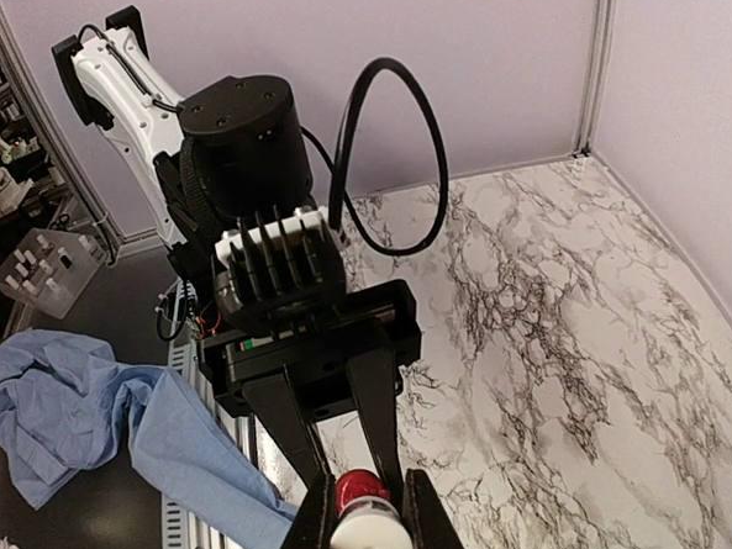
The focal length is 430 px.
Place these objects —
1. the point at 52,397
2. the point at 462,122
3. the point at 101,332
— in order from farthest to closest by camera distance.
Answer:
the point at 462,122
the point at 101,332
the point at 52,397

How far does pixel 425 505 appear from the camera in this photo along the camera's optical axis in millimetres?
75

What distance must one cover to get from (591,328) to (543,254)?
0.15 m

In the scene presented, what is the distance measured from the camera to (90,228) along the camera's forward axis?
85.1 cm

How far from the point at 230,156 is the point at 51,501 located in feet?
1.97

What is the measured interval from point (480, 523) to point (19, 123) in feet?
3.76

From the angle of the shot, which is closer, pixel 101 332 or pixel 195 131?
pixel 195 131

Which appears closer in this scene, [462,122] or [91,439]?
[91,439]

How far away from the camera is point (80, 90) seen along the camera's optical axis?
31.9 centimetres

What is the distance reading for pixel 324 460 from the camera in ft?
0.54

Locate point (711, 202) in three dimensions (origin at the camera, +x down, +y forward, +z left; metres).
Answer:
(-0.115, 0.518, -0.551)

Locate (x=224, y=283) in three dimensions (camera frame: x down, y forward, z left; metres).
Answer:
(0.002, 0.108, 0.037)

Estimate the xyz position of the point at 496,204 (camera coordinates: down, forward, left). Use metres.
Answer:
(-0.123, 0.716, -0.229)

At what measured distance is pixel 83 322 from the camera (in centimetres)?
65.4

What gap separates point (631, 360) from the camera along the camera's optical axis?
48.5cm

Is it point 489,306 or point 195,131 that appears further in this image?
point 489,306

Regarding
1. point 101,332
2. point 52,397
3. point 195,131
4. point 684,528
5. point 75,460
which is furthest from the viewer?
point 101,332

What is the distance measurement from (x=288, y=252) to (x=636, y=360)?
21.57 inches

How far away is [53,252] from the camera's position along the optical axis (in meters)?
0.72

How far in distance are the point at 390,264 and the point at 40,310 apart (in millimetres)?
703

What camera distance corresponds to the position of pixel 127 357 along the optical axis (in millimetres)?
594

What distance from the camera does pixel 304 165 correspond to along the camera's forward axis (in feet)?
0.69

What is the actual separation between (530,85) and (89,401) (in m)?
0.92
